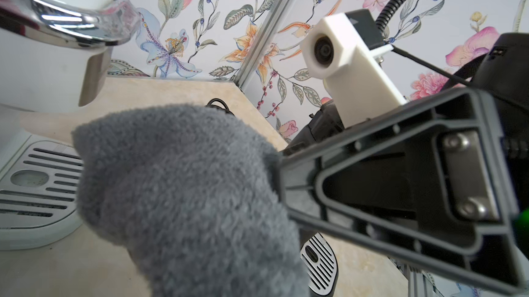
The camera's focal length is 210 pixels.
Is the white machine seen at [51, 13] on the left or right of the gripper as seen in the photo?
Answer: left
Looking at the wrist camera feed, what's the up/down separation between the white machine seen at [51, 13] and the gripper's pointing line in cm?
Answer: 9.3 centimetres up
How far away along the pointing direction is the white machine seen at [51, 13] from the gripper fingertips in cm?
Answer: ~5.9 centimetres
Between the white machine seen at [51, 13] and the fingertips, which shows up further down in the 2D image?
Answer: the fingertips
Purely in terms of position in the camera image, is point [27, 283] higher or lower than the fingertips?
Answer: lower
